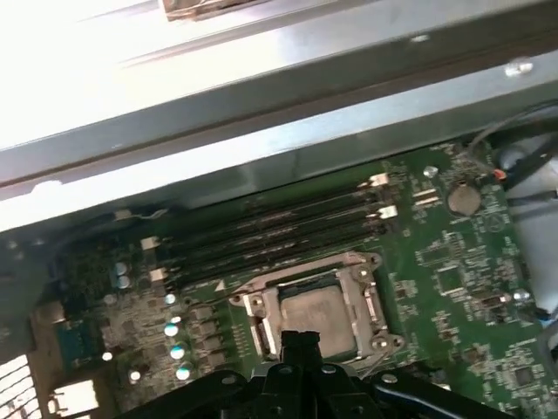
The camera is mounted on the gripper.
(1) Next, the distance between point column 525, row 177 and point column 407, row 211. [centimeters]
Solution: 9.0
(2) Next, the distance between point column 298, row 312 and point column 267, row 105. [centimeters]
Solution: 16.5
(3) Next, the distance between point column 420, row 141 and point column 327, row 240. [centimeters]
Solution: 8.5
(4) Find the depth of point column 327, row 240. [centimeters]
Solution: 22.7
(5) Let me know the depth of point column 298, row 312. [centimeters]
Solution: 22.0
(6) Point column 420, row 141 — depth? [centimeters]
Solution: 21.5
